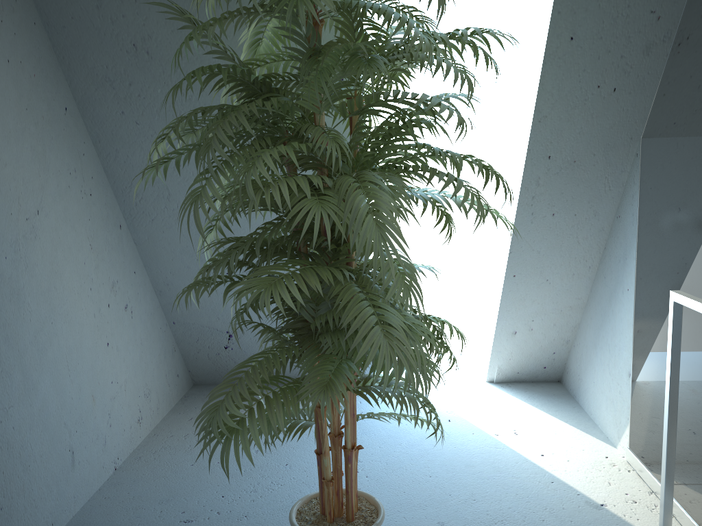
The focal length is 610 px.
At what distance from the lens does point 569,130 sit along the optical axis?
2405 mm

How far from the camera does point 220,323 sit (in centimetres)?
332

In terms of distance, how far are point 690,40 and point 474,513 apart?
5.93 ft

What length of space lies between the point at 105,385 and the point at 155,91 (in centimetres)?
124

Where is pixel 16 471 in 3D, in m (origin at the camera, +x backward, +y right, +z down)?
(-1.96, -1.08, 0.67)

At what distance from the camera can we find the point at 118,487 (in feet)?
8.22

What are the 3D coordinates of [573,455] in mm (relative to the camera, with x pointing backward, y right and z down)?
(-2677, 980, 850)

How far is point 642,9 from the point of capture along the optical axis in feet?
6.77

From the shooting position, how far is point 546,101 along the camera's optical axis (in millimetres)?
2318

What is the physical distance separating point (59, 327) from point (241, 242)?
1.05 metres

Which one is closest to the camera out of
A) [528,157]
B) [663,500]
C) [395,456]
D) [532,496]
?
[663,500]

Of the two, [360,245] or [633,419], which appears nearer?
[360,245]

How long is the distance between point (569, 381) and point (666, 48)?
1925 mm

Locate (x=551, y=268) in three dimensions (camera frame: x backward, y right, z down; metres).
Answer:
(-2.95, 0.97, 0.03)

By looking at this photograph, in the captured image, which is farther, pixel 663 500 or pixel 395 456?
pixel 395 456

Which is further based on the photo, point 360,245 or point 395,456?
point 395,456

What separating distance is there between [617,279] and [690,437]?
81cm

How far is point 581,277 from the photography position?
9.81 feet

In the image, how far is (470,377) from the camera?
371 centimetres

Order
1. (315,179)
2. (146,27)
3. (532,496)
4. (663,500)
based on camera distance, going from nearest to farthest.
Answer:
1. (315,179)
2. (663,500)
3. (146,27)
4. (532,496)

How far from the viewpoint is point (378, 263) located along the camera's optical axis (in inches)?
56.9

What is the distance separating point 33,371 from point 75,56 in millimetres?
1147

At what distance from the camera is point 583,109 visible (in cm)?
234
